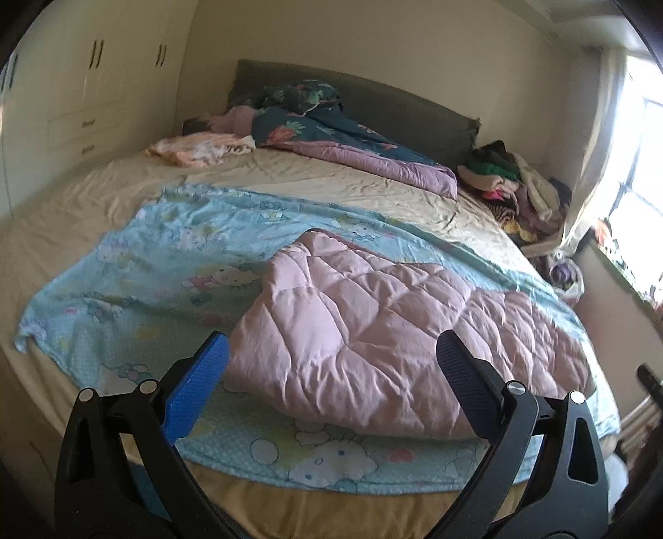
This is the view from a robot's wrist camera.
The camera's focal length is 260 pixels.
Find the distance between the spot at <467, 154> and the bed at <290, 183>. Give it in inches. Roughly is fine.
about 69in
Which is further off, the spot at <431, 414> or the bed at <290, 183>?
the bed at <290, 183>
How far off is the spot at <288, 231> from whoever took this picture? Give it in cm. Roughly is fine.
about 55cm
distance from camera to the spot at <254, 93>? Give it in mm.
about 1401mm
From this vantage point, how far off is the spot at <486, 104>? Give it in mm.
about 1725mm
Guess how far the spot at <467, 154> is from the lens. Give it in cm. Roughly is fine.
about 182cm
